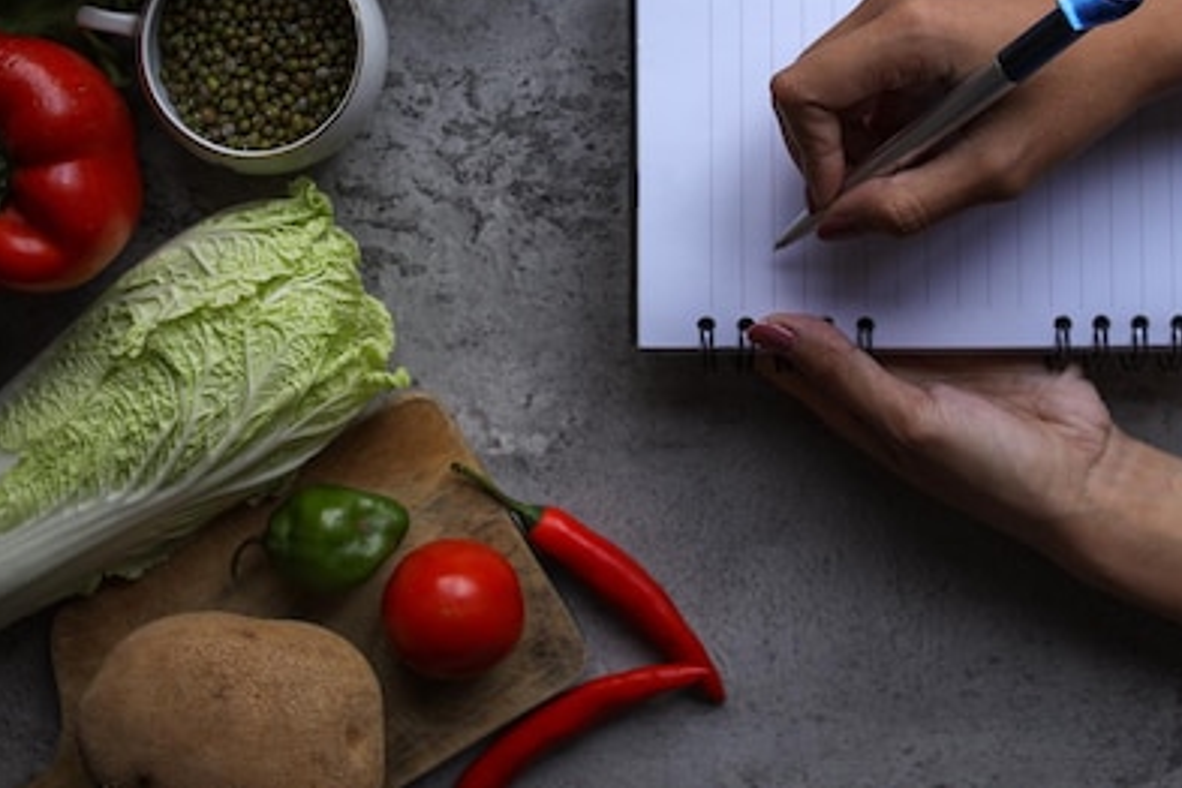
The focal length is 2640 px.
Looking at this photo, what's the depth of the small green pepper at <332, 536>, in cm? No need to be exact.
87 cm
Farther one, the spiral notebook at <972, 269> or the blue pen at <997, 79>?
The spiral notebook
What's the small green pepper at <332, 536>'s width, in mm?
35 mm
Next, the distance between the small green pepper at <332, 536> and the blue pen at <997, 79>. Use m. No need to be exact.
0.28 m
